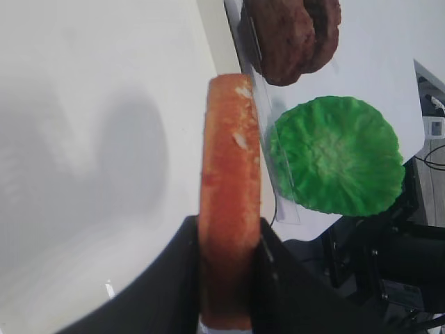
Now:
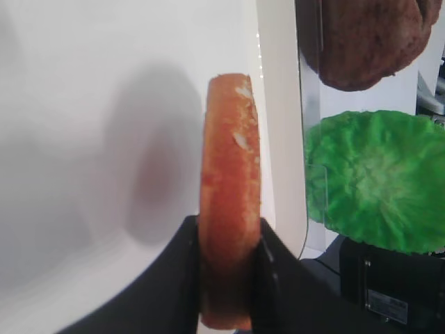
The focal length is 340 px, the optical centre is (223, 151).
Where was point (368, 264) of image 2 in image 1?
[376, 252]
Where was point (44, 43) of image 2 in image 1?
[49, 70]
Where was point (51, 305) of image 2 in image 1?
[61, 234]
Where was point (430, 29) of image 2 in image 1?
[336, 28]
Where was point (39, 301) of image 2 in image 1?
[54, 230]
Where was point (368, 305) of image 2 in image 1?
[385, 296]
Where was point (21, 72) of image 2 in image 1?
[36, 87]
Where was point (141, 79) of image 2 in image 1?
[115, 88]
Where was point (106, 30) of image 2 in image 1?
[87, 59]
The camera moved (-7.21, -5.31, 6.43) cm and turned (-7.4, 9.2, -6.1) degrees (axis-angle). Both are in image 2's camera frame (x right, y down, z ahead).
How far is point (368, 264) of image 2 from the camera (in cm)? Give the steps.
Same point in image 1: (376, 252)
Lens distortion: small
Corrected for the turn = (376, 252) rotated by (7.4, -9.2, 6.1) degrees = (303, 213)
Disparity in x = 303 − 368 = -65 px
Pixels from centre = 303 − 223 = 80 px
Depth = (focal length × move right − pixels from centre × move ahead) / disparity = (340 × (-7.21) − 80 × 6.43) / (-65) = (-2451.4 − 514.4) / (-65) = -2965.8 / (-65) = 45.6 cm
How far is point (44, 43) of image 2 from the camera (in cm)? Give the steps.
Same point in image 1: (49, 70)
Lens distortion: small
Corrected for the turn = (49, 70) rotated by (7.4, -9.2, 6.1) degrees = (-23, -14)
Disparity in x = -23 − 44 = -67 px
Pixels from centre = -23 − 223 = -246 px
Depth = (focal length × move right − pixels from centre × move ahead) / disparity = (340 × (-7.21) − (-246) × 6.43) / (-67) = (-2451.4 − (-1581.78)) / (-67) = -869.62 / (-67) = 13.0 cm
